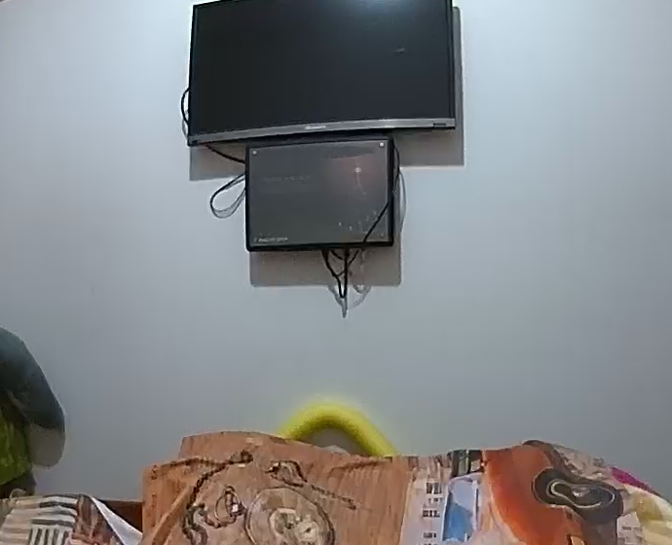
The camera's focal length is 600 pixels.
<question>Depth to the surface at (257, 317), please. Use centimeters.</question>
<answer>170.4 cm</answer>
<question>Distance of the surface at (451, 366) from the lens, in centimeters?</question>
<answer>161.6 cm</answer>
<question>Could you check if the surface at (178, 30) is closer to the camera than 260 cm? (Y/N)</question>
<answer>Y</answer>
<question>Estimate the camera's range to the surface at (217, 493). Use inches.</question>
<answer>31.6 in</answer>
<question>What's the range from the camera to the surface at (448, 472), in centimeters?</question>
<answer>98.4 cm</answer>
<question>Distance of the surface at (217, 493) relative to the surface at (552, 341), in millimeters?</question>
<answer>1089 mm</answer>
